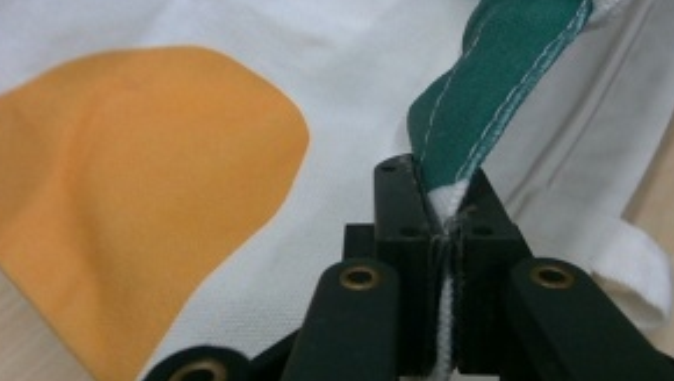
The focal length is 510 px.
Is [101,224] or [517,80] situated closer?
[517,80]

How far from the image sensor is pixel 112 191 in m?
0.205

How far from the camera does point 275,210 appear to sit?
0.672 feet

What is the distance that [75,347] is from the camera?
18.3 cm

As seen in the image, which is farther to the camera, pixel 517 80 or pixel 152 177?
pixel 152 177

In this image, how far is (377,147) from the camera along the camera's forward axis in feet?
0.696

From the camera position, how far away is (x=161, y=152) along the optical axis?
21.3cm

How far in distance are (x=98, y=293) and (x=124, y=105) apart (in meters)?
0.080

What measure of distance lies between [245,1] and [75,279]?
0.140 meters

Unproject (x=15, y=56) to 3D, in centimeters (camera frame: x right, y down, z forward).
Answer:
(-14.0, -5.9, 23.0)

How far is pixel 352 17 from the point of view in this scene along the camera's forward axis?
0.775 ft

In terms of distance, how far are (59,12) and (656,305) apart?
0.276m

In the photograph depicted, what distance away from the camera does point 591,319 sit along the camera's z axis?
62 millimetres

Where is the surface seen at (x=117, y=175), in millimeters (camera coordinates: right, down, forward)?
(-86, -6, 208)

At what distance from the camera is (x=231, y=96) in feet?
0.737

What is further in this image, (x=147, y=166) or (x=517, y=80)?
(x=147, y=166)

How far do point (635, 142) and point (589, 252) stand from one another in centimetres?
5.9

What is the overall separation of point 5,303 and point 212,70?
0.392 ft

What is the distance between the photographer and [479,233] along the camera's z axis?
0.080 metres

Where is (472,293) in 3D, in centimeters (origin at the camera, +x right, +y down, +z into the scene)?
(2.1, 1.6, 7.8)
